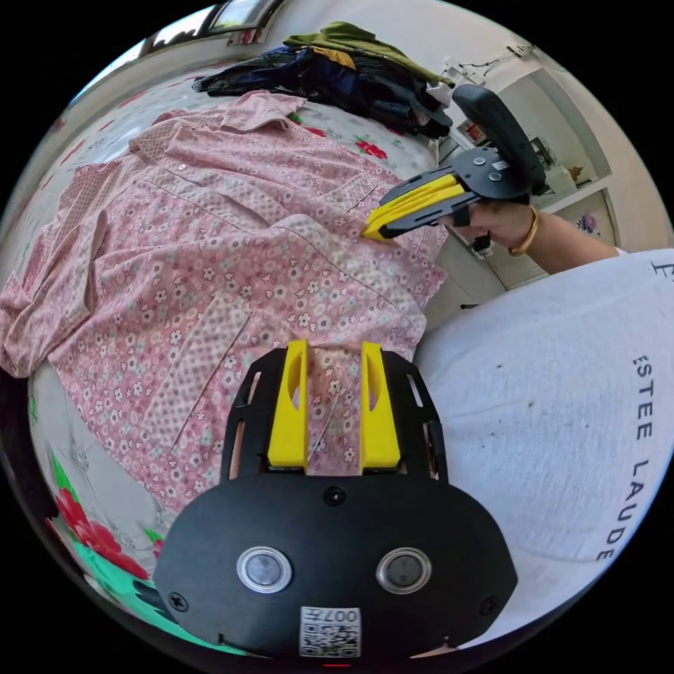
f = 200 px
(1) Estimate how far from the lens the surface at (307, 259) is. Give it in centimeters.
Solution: 22.4cm
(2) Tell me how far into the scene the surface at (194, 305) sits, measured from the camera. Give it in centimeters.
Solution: 19.0cm
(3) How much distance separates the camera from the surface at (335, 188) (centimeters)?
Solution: 28.3cm
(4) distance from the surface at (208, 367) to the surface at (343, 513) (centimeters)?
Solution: 20.4cm
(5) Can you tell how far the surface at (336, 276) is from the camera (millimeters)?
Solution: 236mm
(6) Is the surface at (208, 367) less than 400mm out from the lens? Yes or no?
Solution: Yes
